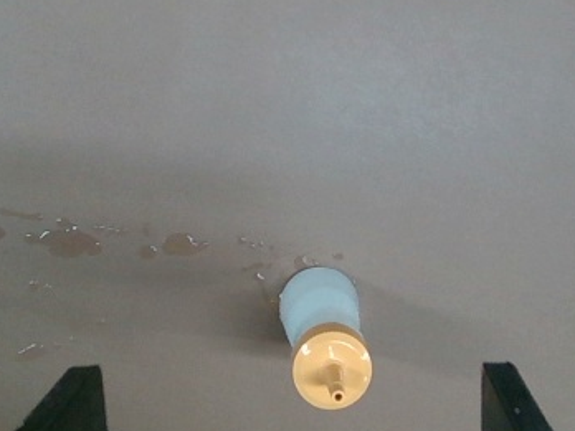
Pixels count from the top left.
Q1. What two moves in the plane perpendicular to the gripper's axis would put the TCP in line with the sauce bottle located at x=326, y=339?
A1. right by 6 mm and down by 102 mm

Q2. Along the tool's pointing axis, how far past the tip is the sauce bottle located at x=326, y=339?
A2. 248 mm

